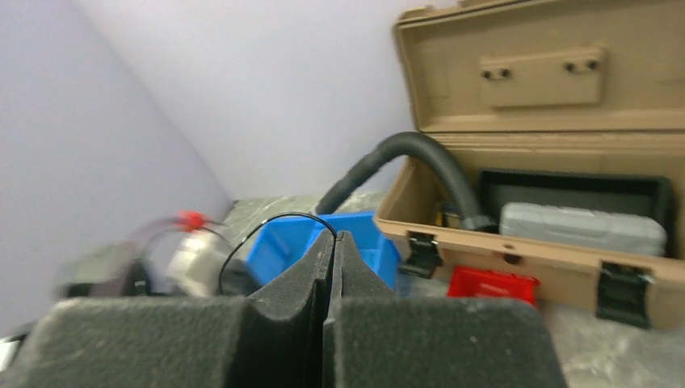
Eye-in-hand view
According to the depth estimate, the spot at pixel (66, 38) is 758 millimetres from the camera.
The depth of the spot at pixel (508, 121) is 639 millimetres.
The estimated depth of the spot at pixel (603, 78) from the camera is 531 millimetres.
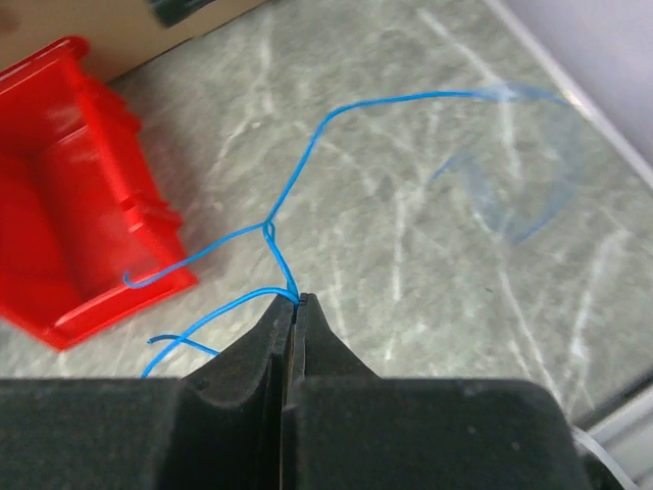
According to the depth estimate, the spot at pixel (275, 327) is 106 millimetres from the camera.
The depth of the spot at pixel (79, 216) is 359 millimetres.
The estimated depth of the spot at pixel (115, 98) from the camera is 321 millimetres.
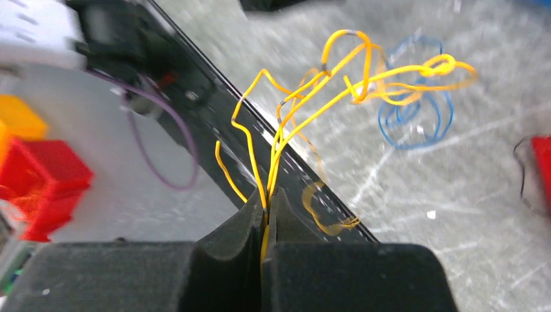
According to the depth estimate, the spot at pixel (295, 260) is 31 millimetres from the camera.
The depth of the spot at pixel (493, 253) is 330 millimetres.
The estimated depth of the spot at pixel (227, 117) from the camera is 421 millimetres.
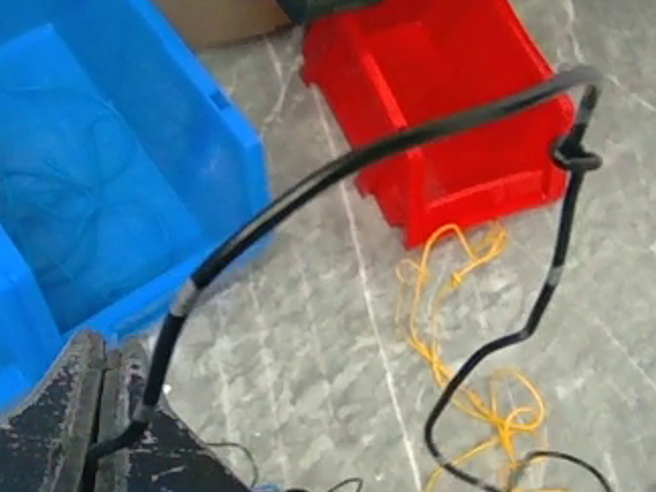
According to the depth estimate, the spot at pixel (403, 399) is 556 millimetres from the camera.
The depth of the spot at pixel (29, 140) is 543 millimetres.
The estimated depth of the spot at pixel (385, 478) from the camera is 534 millimetres.
